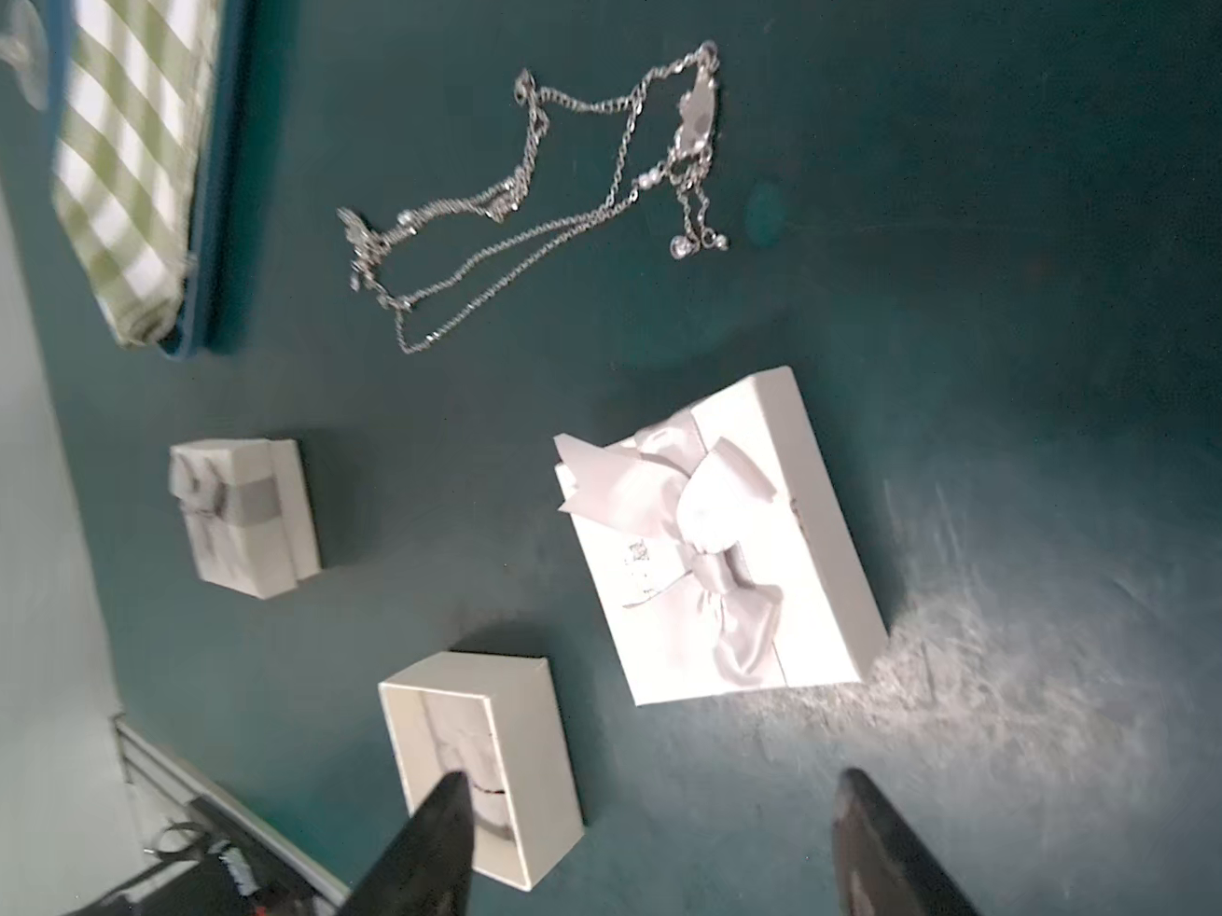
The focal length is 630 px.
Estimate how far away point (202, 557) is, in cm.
34.9
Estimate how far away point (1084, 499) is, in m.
0.139
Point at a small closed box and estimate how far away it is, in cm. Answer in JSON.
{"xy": [250, 528], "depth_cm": 31.8}
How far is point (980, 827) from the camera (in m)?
0.163
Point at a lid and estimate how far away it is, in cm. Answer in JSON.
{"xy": [726, 547], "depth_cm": 16.5}
